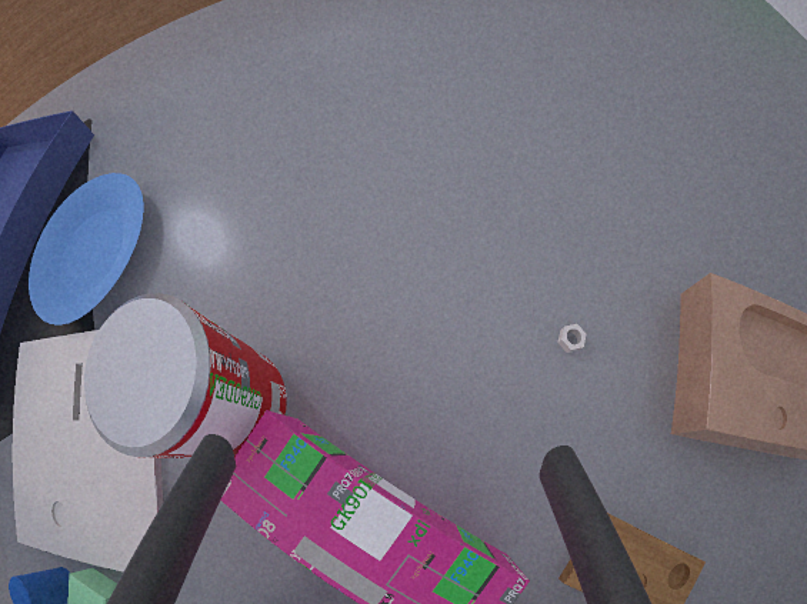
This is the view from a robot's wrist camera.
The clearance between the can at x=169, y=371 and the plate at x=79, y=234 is 10.5 cm.
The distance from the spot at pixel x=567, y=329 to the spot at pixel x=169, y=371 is 22.6 cm.
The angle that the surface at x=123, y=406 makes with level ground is 0°.
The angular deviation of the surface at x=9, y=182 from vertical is 90°.
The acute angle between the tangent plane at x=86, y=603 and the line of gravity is 90°.
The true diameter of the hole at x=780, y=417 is 1.6 cm.
